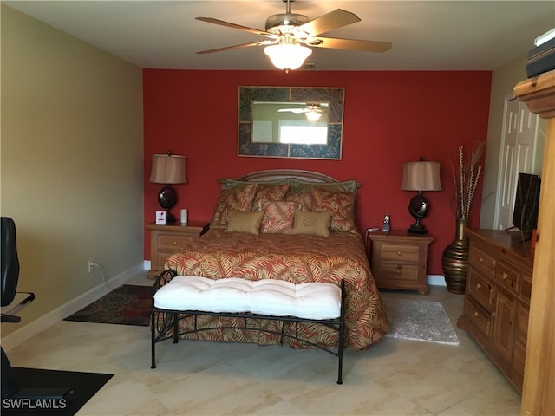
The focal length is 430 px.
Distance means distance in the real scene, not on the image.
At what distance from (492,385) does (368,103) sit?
319 cm

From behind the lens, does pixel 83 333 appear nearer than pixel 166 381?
No

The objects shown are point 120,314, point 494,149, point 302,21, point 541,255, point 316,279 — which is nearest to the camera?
point 541,255

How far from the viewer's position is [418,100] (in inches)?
189

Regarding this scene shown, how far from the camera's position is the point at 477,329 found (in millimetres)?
3227

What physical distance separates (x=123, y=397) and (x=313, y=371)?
120 cm

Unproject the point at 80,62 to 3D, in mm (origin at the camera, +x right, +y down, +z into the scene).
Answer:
(-1765, -1300, 3807)

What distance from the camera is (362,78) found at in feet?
15.9

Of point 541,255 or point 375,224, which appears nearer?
point 541,255

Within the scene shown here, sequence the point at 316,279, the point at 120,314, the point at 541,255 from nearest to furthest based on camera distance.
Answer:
the point at 541,255 → the point at 316,279 → the point at 120,314

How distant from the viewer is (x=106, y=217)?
4383mm

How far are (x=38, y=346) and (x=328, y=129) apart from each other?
11.5 ft

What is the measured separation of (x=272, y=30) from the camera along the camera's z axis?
2.68 metres

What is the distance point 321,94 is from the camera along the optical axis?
16.0 feet

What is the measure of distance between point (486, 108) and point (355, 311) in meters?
3.05

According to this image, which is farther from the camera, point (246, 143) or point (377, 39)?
point (246, 143)

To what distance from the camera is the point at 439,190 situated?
4590 millimetres

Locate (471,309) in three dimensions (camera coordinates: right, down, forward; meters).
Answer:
(1.55, 0.81, 3.39)

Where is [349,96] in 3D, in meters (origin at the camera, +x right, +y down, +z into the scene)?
(0.83, -1.28, 4.88)

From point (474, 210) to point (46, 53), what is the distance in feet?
14.8

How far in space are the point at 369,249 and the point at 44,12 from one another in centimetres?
382

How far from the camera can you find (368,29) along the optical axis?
329cm

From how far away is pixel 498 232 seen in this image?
3.29m
